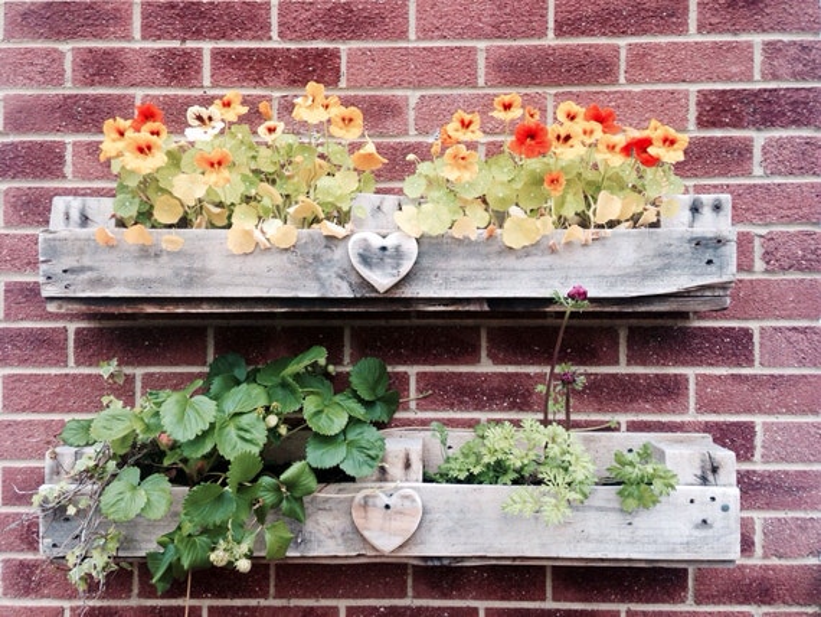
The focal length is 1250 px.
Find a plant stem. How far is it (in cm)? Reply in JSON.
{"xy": [553, 368], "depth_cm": 193.7}
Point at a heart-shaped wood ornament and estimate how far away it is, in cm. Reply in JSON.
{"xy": [386, 516], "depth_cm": 186.0}
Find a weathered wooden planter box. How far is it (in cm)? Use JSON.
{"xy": [484, 518], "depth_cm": 186.6}
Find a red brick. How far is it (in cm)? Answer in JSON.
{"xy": [620, 584], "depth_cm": 207.6}
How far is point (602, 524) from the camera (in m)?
1.867
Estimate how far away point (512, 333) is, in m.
2.094
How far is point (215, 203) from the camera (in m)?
1.911
